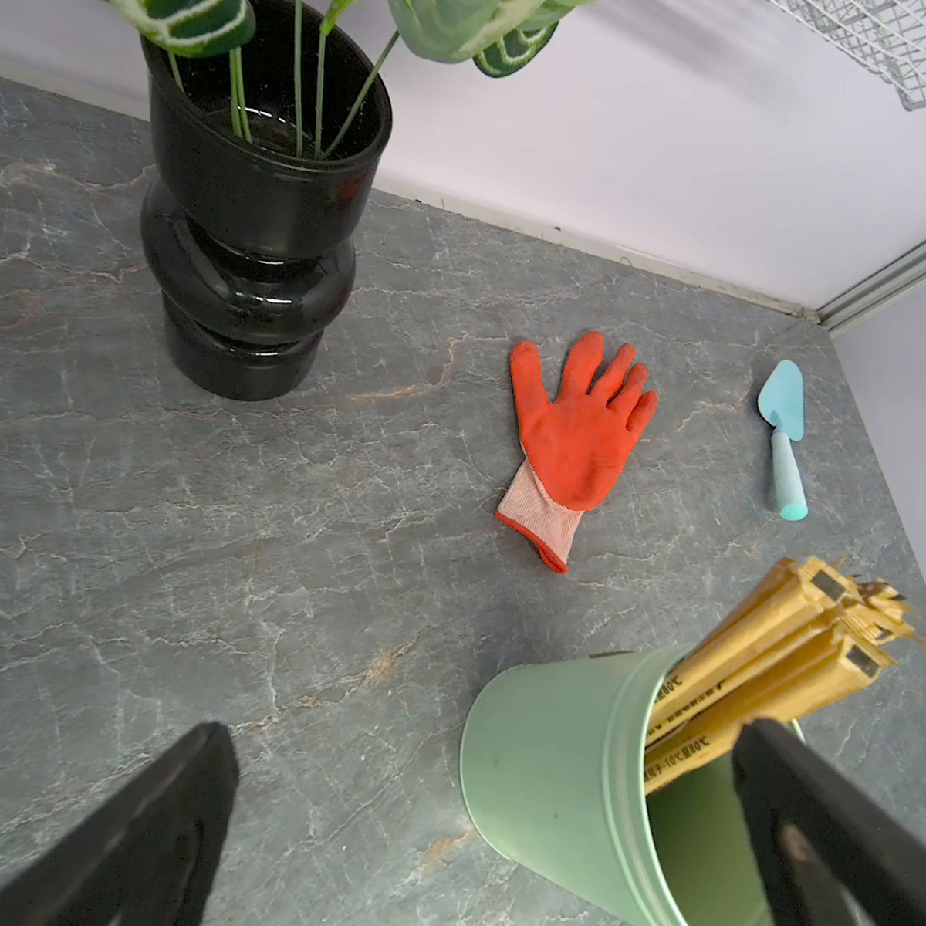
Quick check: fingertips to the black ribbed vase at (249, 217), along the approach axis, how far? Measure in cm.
16.6cm
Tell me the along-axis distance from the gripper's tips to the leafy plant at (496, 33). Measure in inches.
6.0in
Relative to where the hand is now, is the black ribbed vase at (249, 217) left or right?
Left
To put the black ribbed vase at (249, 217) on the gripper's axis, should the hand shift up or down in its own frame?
Up
